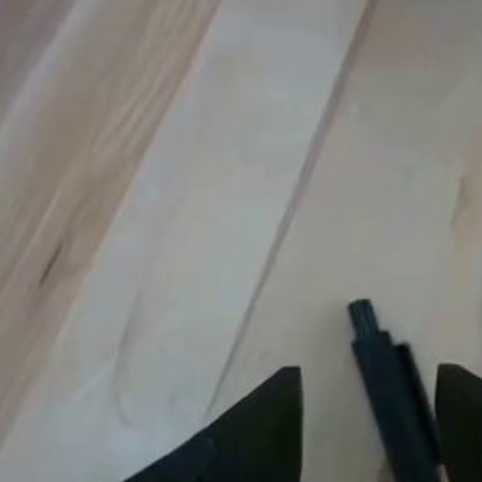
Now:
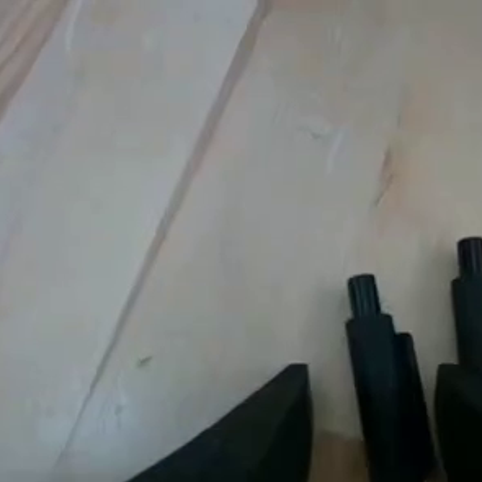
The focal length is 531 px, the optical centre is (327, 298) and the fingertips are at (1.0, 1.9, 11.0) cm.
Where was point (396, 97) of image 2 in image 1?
[467, 138]
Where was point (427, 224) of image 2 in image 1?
out of view
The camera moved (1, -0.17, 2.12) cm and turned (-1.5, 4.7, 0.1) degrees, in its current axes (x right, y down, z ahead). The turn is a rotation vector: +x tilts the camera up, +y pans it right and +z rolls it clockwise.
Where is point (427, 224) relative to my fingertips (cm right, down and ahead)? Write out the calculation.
Same point in image 1: out of view, so can't triangulate
Depth by eye ≈ 11.4 cm
Right of the camera = (x - centre x) * depth / focal length = (427 - 327) * 11.4 / 531 = 2.1 cm
Down from the camera = (y - centre y) * depth / focal length = (224 - 298) * 11.4 / 531 = -1.6 cm
From the fingertips = (right, down, depth) - fingertips = (2.1, -1.6, 11.4) - (1.0, 1.9, 11.0) = (1.1, -3.5, 0.4) cm
Between the fingers? no
